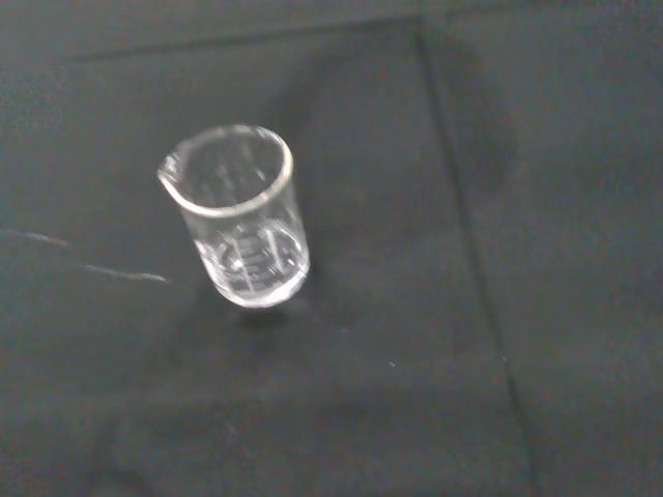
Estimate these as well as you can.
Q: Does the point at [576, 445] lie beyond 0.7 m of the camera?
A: No
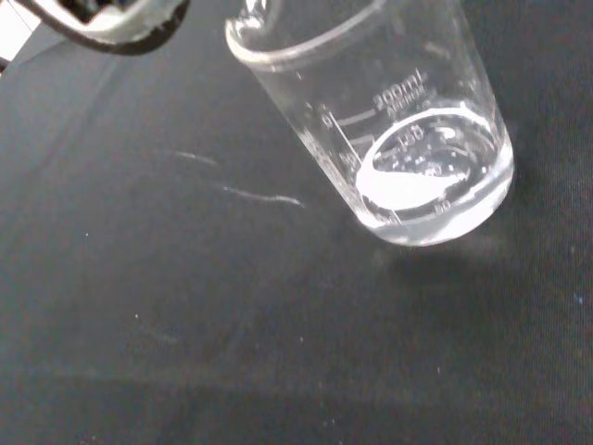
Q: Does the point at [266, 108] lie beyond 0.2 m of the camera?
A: Yes
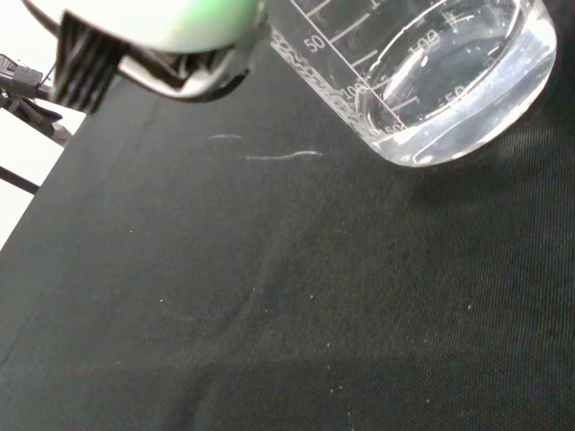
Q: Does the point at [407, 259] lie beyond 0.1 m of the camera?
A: Yes
